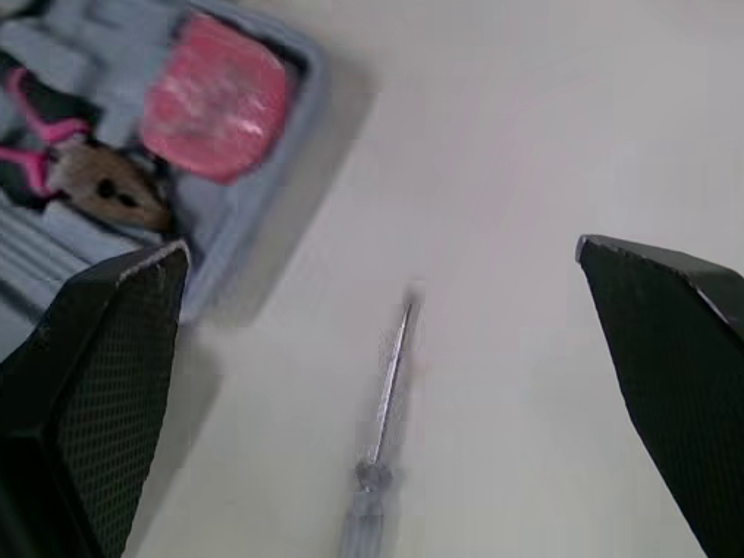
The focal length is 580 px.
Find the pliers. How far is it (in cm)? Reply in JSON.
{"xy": [78, 169], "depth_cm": 23.9}
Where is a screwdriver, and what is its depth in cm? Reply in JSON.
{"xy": [363, 532], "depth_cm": 20.5}
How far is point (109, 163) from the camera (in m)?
0.235
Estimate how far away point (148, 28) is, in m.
0.247
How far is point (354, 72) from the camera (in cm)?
22.8
